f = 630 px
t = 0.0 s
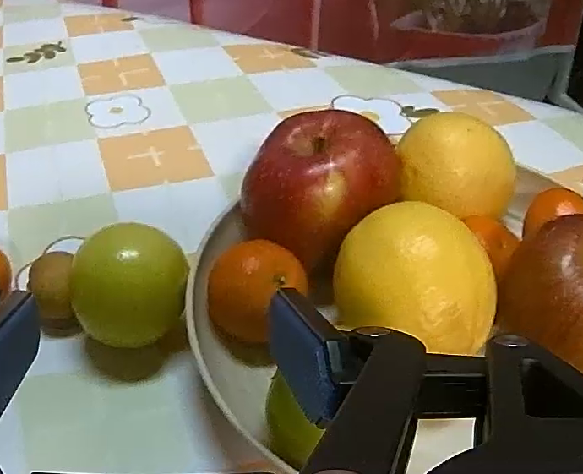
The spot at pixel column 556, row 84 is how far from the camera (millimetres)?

1235 millimetres.

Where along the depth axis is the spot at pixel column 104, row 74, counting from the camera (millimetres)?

410 millimetres.

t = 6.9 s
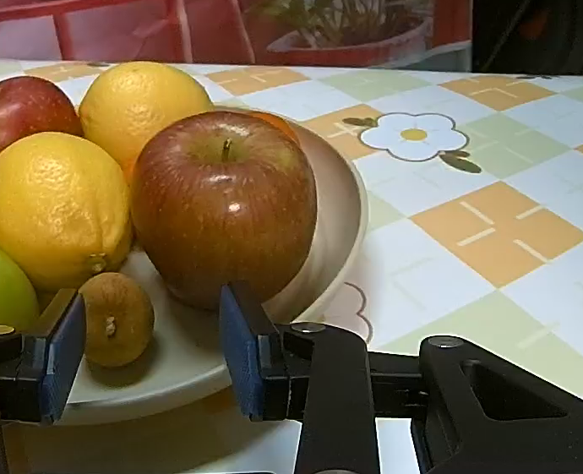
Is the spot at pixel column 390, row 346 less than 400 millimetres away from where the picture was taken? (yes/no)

Yes.

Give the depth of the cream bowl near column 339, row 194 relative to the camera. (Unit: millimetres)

239 millimetres.

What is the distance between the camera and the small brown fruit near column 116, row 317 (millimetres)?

182 millimetres.

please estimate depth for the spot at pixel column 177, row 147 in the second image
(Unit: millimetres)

196 millimetres.

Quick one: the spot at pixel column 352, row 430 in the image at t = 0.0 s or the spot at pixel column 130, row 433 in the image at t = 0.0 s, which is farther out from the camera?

The spot at pixel column 130, row 433 in the image at t = 0.0 s.

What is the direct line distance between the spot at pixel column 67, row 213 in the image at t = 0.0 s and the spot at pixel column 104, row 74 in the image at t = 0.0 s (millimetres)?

152 millimetres.

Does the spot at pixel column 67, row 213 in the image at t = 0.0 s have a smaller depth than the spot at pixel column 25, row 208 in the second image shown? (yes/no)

No.

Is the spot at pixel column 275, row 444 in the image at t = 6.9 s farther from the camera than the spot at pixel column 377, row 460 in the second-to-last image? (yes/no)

Yes.

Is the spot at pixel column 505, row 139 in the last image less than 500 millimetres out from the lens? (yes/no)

Yes.

